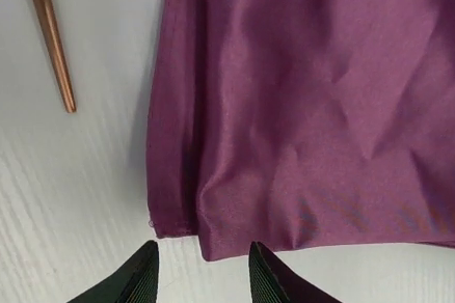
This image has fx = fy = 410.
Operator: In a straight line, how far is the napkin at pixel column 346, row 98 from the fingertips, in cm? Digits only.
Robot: 10
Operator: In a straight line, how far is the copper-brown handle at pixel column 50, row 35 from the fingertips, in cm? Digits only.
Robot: 10
